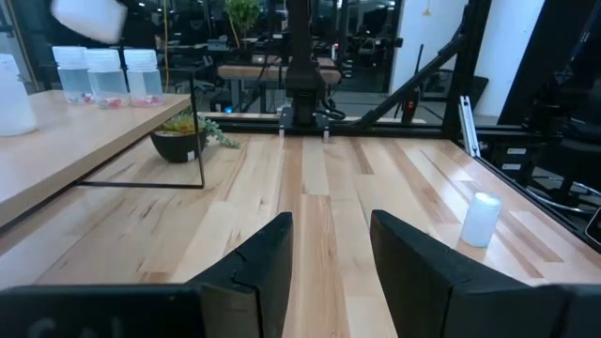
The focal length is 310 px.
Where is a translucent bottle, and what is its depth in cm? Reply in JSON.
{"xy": [145, 84], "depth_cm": 37.2}
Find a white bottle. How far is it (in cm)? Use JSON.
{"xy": [17, 116], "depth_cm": 25.0}
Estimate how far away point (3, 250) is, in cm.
34.3
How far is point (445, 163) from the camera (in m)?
0.619
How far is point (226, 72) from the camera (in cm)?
212.2
